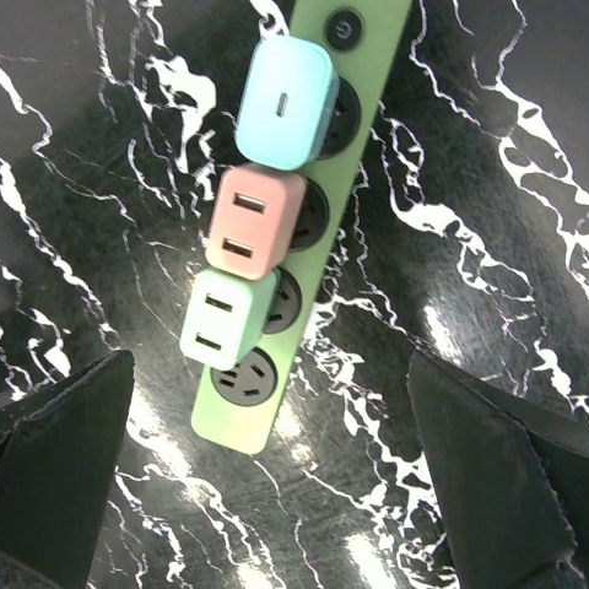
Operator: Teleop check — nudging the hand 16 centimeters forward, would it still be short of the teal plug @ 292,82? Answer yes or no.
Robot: No.
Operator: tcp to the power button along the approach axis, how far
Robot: Roughly 13.3 centimeters.
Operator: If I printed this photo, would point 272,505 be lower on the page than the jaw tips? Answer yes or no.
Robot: Yes.
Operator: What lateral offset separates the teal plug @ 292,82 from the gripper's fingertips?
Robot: I'd say 0.8 centimeters to the right.
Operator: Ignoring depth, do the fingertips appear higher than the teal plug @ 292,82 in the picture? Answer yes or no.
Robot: No.
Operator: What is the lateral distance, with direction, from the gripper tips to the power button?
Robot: Maybe 3.2 centimeters to the right.
